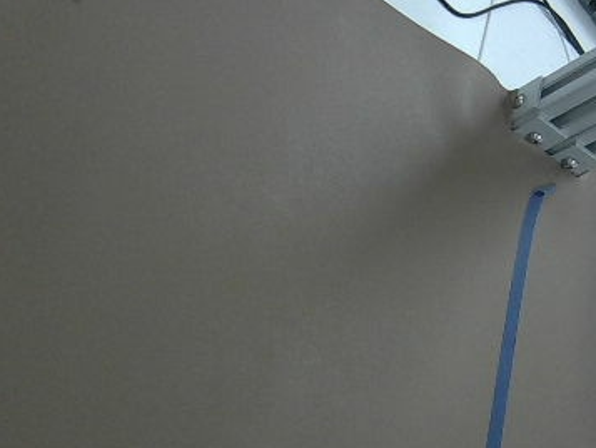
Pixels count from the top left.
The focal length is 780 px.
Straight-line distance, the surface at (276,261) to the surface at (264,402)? around 7.2 centimeters
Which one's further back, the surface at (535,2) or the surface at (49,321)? the surface at (535,2)
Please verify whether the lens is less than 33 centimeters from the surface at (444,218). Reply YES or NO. NO
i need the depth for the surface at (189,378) around 35.1 centimeters
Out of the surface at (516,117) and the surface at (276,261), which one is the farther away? the surface at (516,117)
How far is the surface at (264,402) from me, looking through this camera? around 36.4 centimeters
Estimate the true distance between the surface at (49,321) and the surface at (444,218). around 23.6 centimeters
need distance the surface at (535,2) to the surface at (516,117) around 32.7 centimeters
